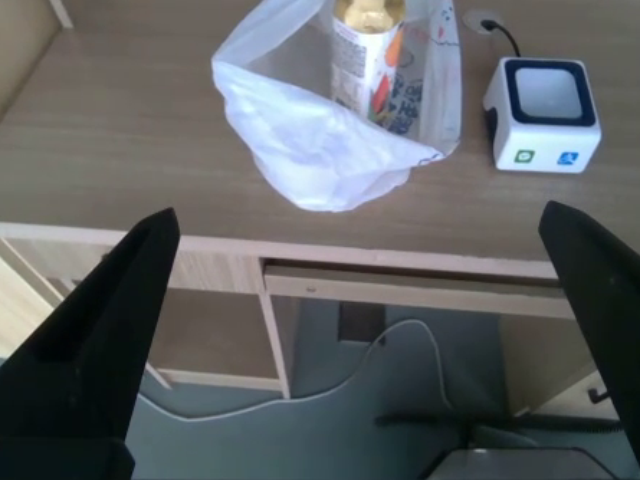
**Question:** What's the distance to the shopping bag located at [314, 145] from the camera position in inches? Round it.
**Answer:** 17 in

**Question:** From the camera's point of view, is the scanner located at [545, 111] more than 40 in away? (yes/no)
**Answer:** No

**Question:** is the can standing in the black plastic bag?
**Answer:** No, the plastic bag is white.

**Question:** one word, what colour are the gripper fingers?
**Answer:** Black

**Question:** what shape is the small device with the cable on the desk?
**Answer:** It's roughly a cube with rounded corners.

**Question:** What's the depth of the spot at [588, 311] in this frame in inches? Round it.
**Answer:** 4 in

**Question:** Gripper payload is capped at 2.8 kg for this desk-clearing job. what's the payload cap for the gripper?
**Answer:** 2.8 kg

